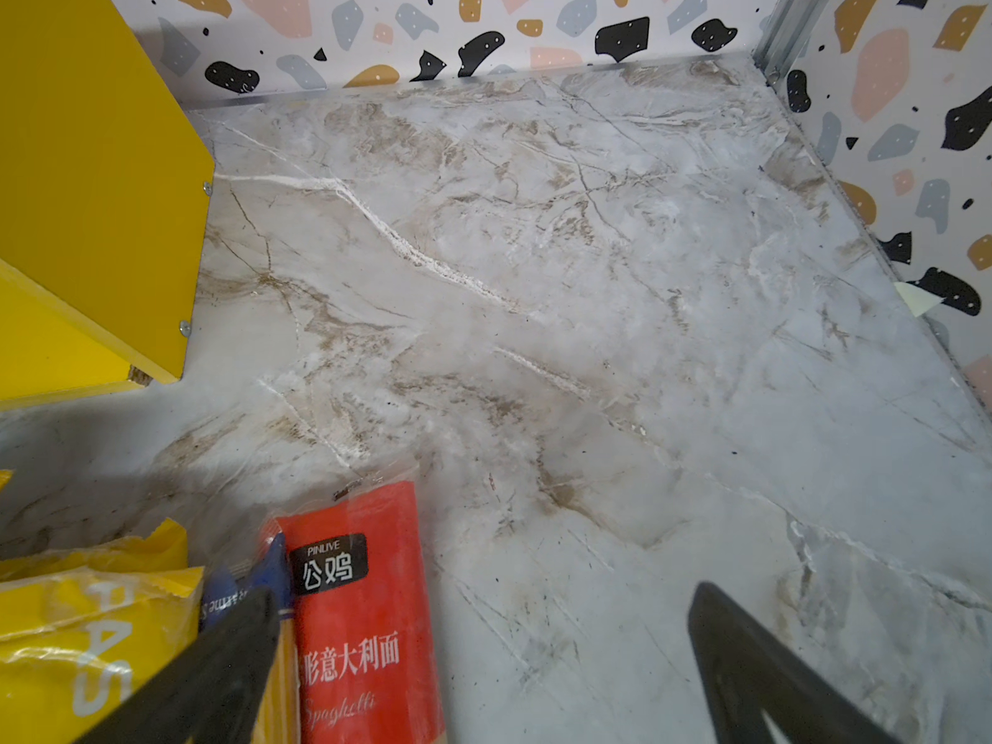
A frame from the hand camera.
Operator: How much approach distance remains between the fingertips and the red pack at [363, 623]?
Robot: Around 59 mm forward.
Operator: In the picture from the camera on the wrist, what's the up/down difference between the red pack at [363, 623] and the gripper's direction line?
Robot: About 95 mm down.
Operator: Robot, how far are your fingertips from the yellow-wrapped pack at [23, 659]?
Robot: Approximately 175 mm.
